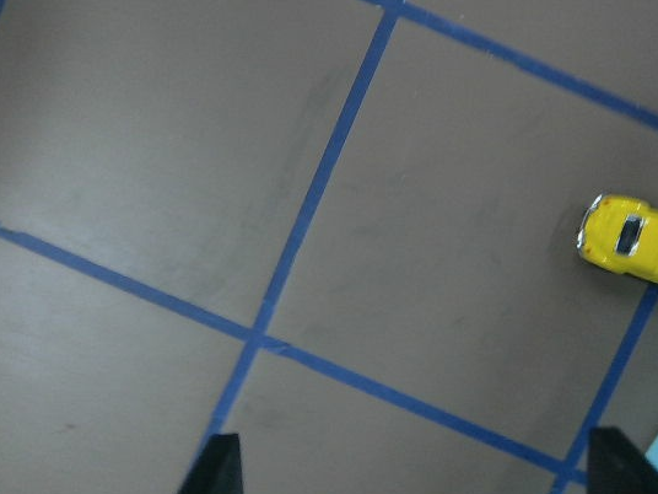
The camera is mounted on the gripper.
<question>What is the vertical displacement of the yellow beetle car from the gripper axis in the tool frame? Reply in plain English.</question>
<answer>I'd say 4 cm up.</answer>
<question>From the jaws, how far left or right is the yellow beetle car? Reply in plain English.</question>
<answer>I'd say 15 cm to the right.</answer>
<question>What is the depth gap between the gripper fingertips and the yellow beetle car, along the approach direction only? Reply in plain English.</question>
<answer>The yellow beetle car: 20 cm.</answer>
